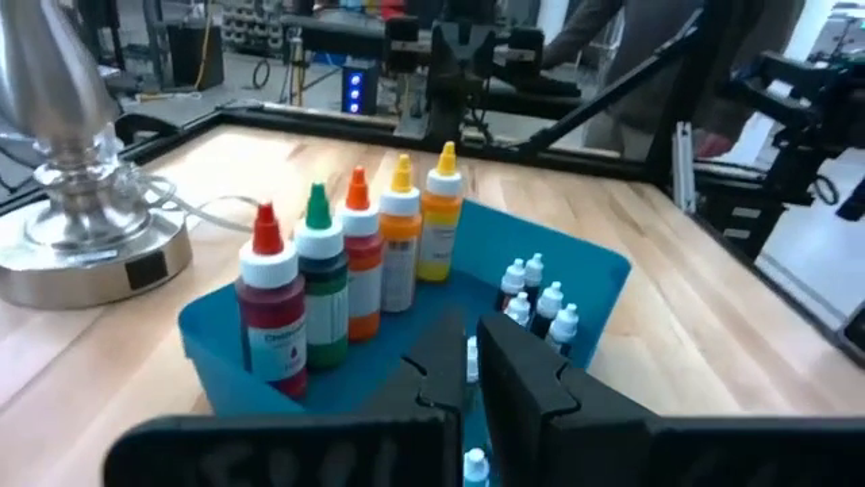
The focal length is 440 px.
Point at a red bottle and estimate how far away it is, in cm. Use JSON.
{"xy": [268, 286], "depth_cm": 21.9}
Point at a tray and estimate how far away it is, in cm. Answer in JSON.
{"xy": [496, 237], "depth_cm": 37.6}
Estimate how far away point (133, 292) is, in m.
0.313
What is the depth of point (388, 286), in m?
0.326
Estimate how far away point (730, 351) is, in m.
0.348
